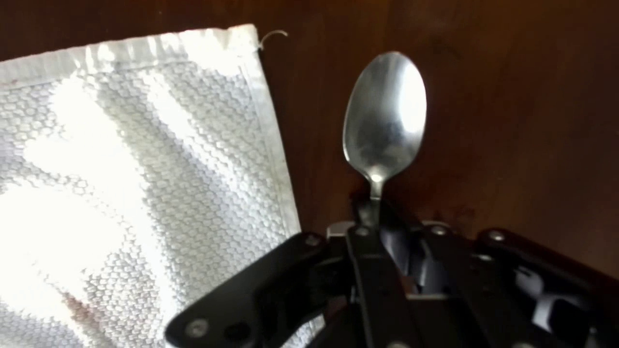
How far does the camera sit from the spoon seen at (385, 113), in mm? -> 153
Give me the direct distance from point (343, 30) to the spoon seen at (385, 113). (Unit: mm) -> 39
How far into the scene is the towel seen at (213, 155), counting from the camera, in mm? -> 164
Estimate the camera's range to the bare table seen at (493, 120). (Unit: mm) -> 155
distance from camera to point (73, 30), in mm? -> 160
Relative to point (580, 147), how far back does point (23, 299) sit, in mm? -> 51
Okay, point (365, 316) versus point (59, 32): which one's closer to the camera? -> point (365, 316)
